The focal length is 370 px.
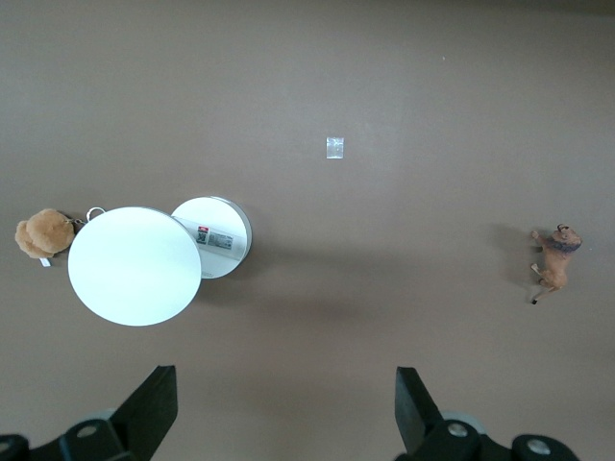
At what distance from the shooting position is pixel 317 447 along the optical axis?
2.006 ft

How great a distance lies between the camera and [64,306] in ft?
1.915

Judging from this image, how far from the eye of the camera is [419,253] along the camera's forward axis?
21.95 inches

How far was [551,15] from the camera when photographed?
502 mm

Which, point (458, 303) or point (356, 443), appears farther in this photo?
point (356, 443)

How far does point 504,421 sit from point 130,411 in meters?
0.655

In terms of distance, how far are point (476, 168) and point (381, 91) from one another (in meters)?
0.175

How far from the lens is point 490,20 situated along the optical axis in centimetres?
50.5

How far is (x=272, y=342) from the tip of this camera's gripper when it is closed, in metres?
0.437

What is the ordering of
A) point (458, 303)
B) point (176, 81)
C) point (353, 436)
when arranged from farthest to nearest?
point (353, 436)
point (458, 303)
point (176, 81)

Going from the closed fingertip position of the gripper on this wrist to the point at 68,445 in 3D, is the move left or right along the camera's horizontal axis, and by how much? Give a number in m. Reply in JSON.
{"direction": "left", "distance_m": 0.054}

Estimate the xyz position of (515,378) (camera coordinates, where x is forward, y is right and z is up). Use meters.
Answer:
(0.585, 0.325, -0.229)

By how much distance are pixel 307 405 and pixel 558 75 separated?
24.26 inches

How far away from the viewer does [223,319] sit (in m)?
0.581

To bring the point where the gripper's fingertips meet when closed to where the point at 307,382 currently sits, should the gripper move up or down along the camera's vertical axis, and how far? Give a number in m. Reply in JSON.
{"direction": "down", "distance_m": 0.175}

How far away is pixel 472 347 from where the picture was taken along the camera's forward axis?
579mm

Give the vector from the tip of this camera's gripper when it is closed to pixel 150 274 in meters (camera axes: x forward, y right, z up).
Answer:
(0.191, -0.143, 0.024)

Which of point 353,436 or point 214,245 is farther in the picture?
point 353,436

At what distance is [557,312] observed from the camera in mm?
567

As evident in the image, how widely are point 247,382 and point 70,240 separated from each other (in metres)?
0.348

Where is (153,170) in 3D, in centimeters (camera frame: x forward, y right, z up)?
(54.8, -23.2, 9.5)

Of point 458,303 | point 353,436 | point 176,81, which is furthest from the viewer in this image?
point 353,436

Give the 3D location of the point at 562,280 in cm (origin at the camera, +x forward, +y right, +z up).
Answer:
(51.4, 35.1, -6.4)

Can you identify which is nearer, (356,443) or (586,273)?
(586,273)

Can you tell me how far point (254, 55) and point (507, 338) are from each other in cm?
56.8

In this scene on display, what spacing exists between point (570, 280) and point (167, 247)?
571mm

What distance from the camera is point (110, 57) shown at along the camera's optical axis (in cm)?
52.4
